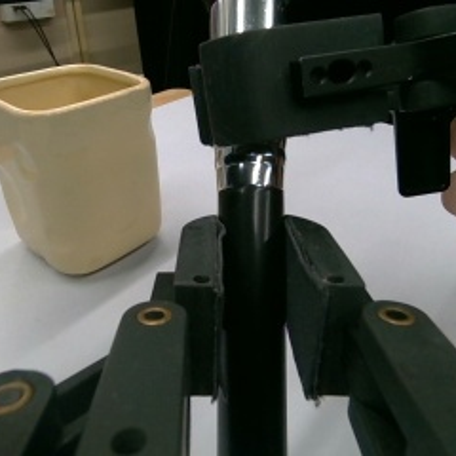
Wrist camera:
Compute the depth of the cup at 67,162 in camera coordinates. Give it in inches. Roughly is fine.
About 8 in
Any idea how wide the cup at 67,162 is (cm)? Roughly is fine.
About 10 cm
